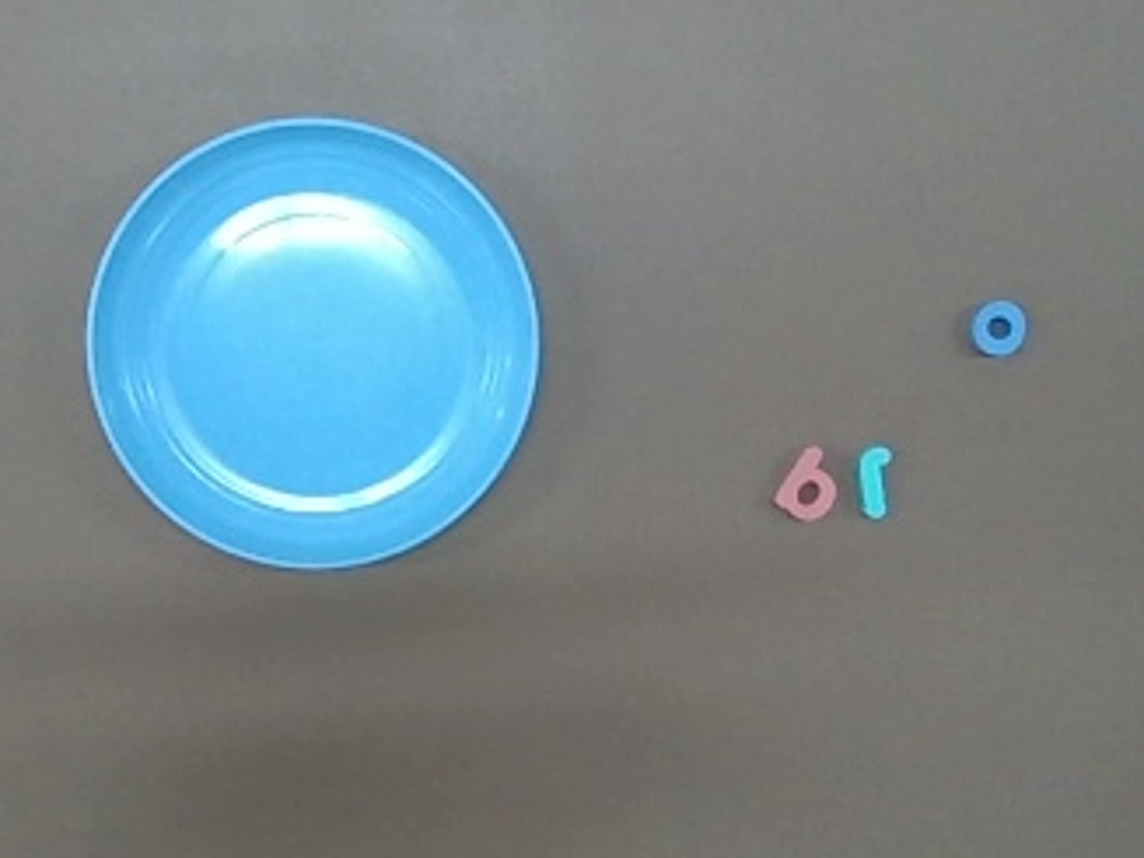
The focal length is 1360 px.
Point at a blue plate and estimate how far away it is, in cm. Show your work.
Pixel: (316, 309)
Edge pixels: (89, 343), (537, 343)
Span in pixels = 537 − 89 = 448 px
Physical span ≈ 19.6 cm
Distance = focal length × physical span / span in pixels = 1360 × 19.6 / 448 = 59.5 cm
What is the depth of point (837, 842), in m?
0.650
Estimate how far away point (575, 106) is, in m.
0.609
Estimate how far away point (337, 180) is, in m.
0.602
